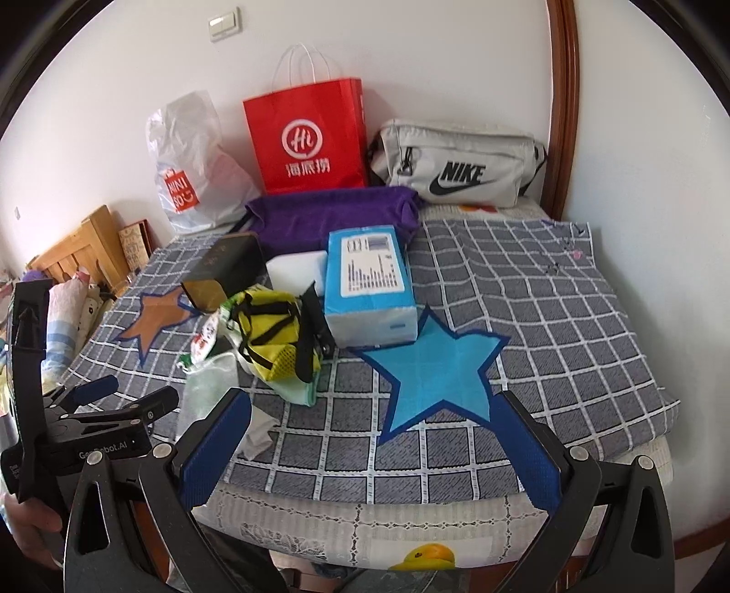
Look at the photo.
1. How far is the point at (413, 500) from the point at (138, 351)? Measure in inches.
That's roughly 16.3 in.
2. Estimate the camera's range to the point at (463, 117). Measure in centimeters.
52.5 cm from the camera.
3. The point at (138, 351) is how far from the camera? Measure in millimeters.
314 mm or so.
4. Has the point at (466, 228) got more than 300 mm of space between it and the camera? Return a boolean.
True
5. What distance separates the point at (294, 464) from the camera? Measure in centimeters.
I'd estimate 21.1 cm.
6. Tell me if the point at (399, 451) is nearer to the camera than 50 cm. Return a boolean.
True
